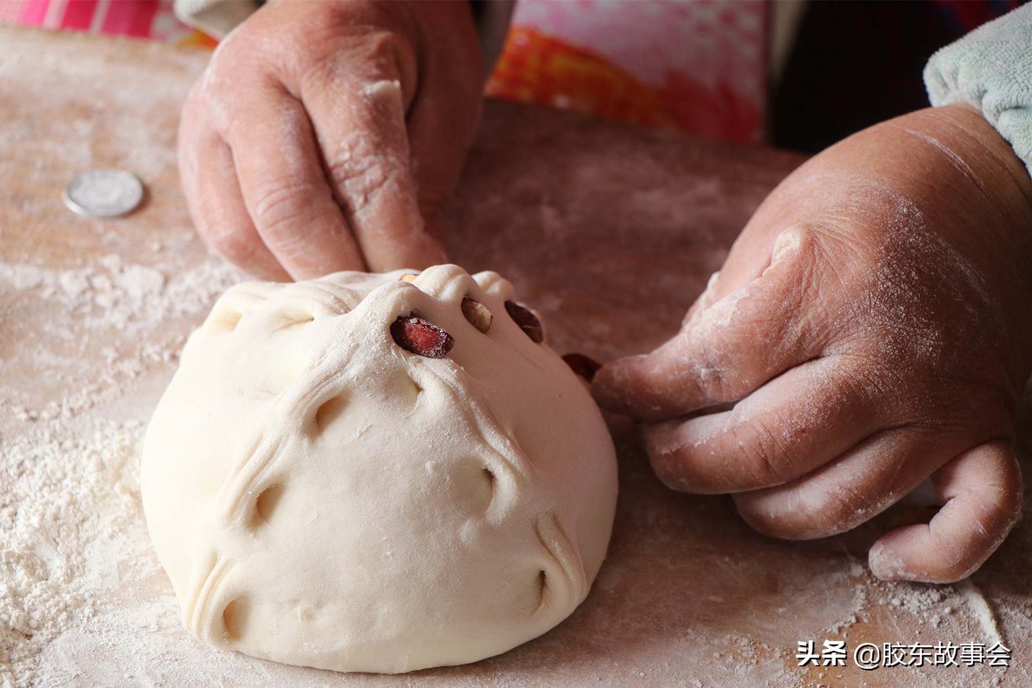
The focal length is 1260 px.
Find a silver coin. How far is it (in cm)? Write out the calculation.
Position in the image: (103, 193)
Endpoints: (64, 195), (142, 191)
Apparent span = sqrt((142 - 64)^2 + (195 - 191)^2) = 78 px
Physical span: about 2.7 cm
Distance = focal length * physical span / apparent span = 1260 * 2.7 / 78 = 43.6 cm
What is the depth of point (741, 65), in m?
0.599
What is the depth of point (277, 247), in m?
0.363
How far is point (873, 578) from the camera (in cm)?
35.4
